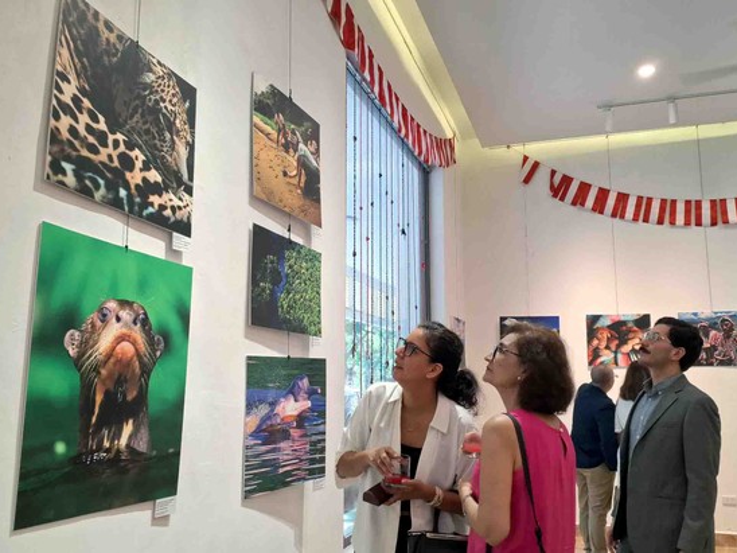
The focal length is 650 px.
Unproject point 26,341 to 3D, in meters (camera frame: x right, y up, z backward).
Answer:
(-0.79, -0.15, -1.51)

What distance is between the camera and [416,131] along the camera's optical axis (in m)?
5.51

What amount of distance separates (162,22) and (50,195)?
0.79m

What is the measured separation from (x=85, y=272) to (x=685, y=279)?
6504 mm

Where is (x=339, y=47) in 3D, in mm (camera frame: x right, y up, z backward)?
(-166, 1317, -3752)

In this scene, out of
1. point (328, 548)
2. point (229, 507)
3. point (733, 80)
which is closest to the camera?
point (229, 507)

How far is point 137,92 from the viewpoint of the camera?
75.7 inches

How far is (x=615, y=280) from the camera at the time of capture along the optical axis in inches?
275

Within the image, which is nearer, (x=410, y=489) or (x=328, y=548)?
(x=410, y=489)

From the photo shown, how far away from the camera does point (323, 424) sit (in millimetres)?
3062

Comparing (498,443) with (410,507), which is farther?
(410,507)

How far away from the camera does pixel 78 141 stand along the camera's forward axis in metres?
1.68

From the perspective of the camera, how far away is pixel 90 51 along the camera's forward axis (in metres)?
1.75

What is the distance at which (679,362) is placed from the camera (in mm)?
2832

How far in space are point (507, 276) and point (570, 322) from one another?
85 centimetres

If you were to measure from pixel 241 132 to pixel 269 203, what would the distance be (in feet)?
1.03

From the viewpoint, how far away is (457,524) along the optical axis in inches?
80.9

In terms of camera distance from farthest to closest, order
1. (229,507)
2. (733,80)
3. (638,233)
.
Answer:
(638,233), (733,80), (229,507)

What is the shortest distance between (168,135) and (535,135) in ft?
17.7

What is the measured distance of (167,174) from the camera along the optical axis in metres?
2.03

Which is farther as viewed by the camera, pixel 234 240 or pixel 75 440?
pixel 234 240

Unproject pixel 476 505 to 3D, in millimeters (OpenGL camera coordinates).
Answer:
(297, -626, -1780)

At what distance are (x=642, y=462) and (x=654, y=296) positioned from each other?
180 inches
